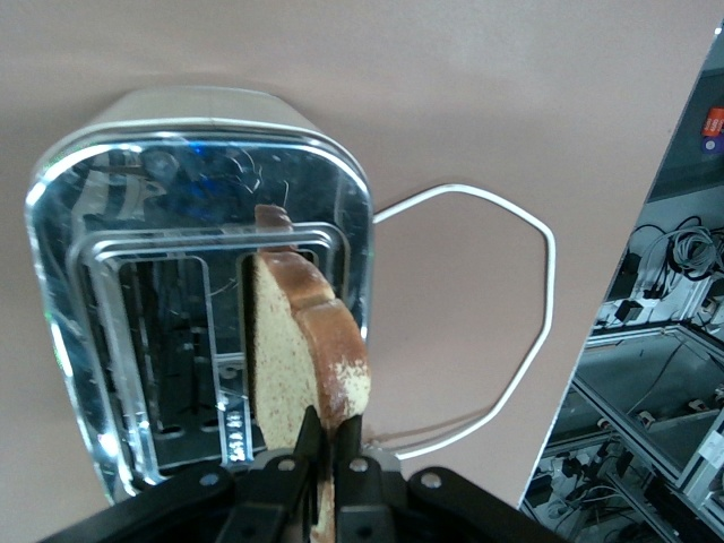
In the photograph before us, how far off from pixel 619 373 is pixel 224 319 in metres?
2.279

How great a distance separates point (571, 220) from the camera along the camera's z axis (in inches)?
19.80

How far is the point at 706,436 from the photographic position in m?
1.081

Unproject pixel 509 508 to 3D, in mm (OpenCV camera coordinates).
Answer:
(33, 54, 99)

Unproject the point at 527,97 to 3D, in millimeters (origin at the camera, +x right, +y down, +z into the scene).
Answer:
(155, -167, 415)

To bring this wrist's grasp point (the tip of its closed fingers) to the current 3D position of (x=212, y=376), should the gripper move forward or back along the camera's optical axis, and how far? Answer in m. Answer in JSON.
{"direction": "forward", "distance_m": 0.067}

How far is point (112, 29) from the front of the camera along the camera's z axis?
0.292 meters

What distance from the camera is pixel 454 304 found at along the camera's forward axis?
0.504 m

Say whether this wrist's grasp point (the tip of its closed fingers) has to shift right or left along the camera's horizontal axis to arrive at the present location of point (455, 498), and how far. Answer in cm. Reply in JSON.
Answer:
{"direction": "right", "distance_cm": 3.2}

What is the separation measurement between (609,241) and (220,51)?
48.0cm

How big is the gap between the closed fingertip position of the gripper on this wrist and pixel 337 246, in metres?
0.091

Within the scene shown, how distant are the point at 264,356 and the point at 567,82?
39.5 cm

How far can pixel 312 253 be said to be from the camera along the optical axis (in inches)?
8.56

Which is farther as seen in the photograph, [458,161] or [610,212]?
[610,212]

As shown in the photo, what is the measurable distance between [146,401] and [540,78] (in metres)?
0.418

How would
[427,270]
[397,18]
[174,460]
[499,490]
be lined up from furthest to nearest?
[499,490] > [427,270] > [397,18] > [174,460]

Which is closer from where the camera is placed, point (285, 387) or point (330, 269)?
point (285, 387)

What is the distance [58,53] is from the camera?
0.289m

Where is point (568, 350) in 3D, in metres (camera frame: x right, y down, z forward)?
(0.285, 0.107, 0.610)

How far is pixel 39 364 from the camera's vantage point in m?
0.380

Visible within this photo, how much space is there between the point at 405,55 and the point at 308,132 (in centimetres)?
21.1

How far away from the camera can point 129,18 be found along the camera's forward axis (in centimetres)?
29.3

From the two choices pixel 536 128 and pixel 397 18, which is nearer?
pixel 397 18

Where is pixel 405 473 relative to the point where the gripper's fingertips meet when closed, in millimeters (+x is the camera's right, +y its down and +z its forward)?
(69, 226, 457)

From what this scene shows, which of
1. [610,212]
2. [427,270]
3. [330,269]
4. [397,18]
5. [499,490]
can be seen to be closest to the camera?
[330,269]

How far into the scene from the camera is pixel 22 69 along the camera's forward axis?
287 millimetres

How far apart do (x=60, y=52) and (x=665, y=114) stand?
22.33 inches
